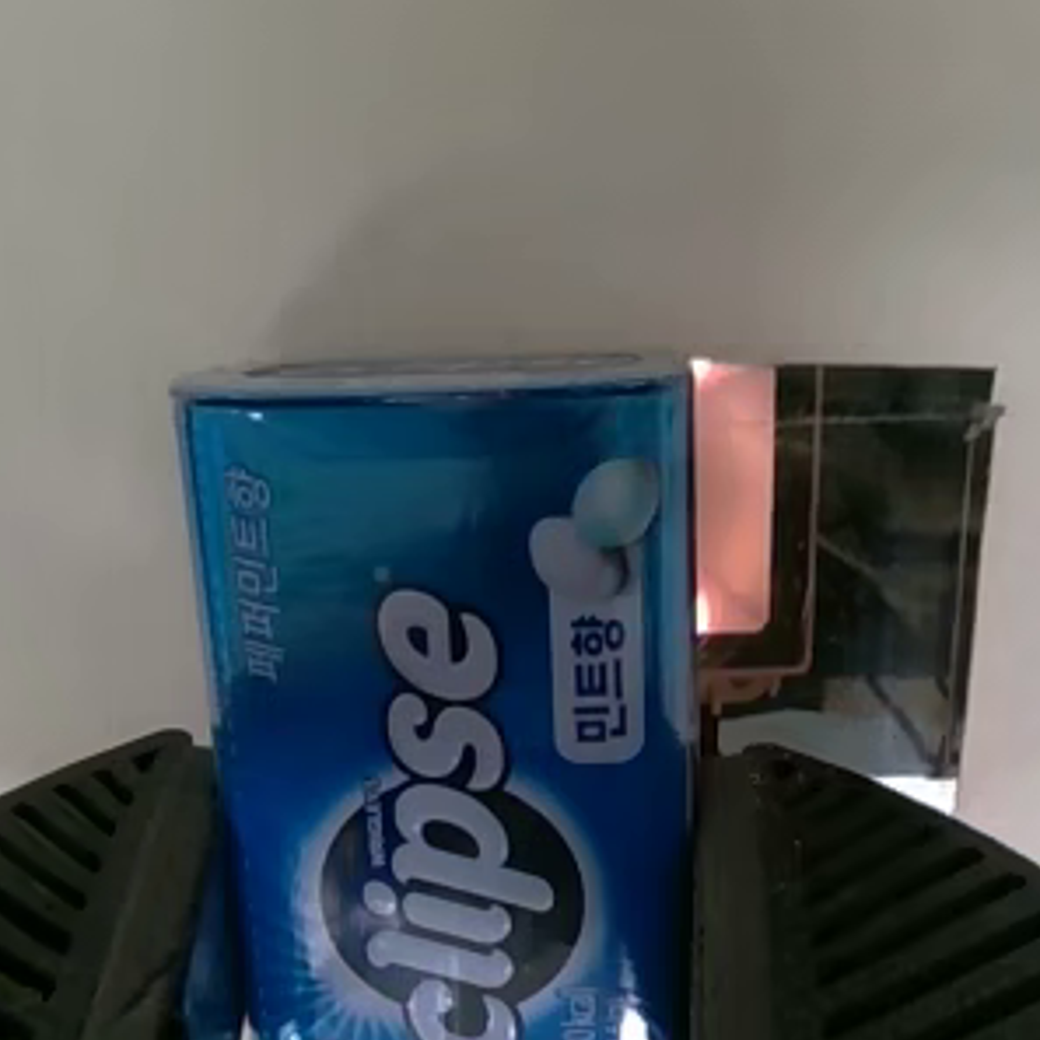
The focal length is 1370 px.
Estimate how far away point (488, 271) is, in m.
0.116
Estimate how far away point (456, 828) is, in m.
0.107
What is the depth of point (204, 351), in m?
0.119
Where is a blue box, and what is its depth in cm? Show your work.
Location: (446, 548)
Opposite edges: (224, 810), (686, 800)
Size in pixels = sqrt((686 - 224)**2 + (810 - 800)**2) = 462 px
Real size ~ 3.6 cm
Distance from the camera = focal length * real size / size in pixels = 1370 * 3.6 / 462 = 10.7 cm
